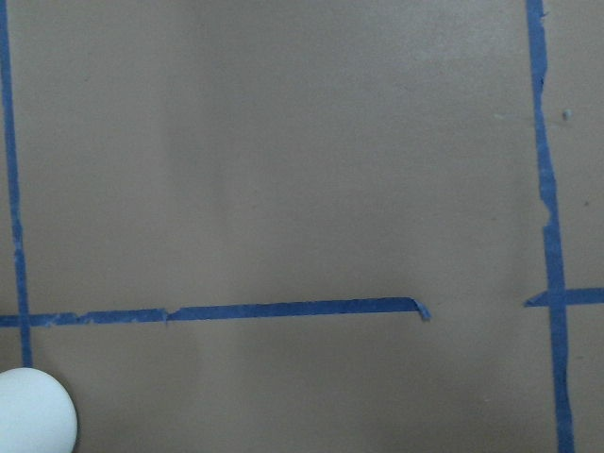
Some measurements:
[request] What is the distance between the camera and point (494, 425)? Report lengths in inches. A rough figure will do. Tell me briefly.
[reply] Roughly 11 inches.
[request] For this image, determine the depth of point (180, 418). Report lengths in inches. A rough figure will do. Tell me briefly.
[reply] That's 13 inches.
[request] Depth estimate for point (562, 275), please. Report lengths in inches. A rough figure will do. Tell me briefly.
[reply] Around 11 inches.
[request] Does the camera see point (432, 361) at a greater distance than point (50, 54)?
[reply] Nope.
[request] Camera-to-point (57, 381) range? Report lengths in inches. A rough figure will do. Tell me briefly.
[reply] That's 14 inches.
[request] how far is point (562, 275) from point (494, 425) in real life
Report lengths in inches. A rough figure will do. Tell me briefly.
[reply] Approximately 4 inches.
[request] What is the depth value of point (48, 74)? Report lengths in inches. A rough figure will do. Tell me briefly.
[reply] It's 14 inches away.
